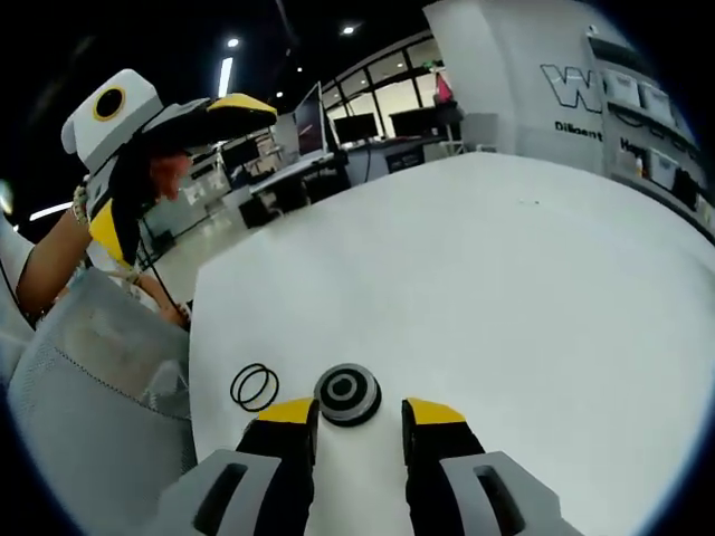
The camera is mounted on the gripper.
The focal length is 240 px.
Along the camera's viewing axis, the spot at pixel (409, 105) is 2.54 m out.
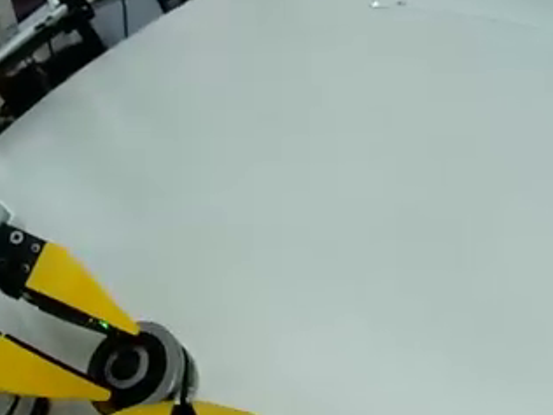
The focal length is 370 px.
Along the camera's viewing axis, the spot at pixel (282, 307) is 0.15 m out.
